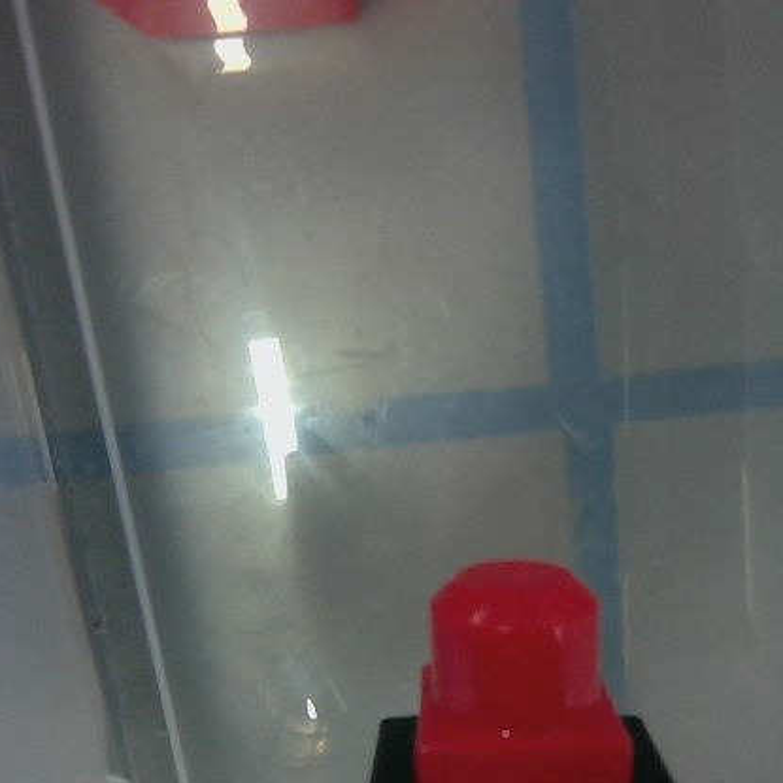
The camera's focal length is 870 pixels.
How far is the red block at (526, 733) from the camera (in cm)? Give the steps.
Real size ≈ 2.9 cm
Edges: (417, 733), (625, 733)
Size in pixels = 625 - 417 = 208 px
Depth = focal length × real size / size in pixels = 870 × 2.9 / 208 = 12.1 cm
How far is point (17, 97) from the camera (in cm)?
16.0
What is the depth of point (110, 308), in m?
0.170
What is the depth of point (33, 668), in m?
0.169
